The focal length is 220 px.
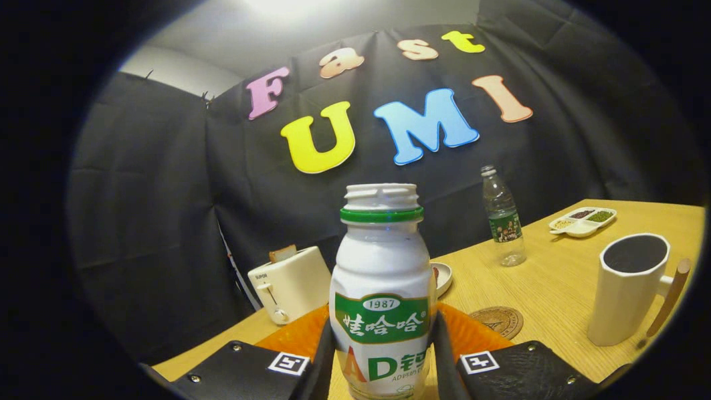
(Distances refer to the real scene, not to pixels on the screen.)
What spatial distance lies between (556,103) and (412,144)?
0.750 m

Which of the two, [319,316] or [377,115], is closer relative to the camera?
[319,316]

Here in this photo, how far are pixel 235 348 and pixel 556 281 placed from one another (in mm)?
338

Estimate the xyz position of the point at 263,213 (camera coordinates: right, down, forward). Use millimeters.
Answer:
(-380, 57, 842)

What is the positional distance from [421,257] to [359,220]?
35mm

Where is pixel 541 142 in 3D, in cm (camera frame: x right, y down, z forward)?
(73.1, -29.7, 62.1)

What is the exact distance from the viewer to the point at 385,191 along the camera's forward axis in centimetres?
9.4

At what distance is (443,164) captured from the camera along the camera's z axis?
735 millimetres

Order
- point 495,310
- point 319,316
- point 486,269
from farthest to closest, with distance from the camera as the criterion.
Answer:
point 486,269
point 495,310
point 319,316

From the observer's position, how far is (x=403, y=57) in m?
0.827

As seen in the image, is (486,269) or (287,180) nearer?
(486,269)

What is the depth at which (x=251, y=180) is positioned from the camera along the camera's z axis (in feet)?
2.841

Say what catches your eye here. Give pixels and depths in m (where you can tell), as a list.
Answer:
- white juice bottle [382,289]: 0.084 m
- round brown coaster [497,321]: 0.165 m
- small bowl [441,277]
- clear water bottle [503,219]
- orange mat [295,334]: 0.089 m
- wooden table [550,289]: 0.168 m

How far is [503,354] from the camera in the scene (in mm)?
48

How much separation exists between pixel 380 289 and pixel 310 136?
87.3 cm

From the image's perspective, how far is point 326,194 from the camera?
81.8cm

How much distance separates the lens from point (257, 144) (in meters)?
0.893

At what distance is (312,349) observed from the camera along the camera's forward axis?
0.076 meters
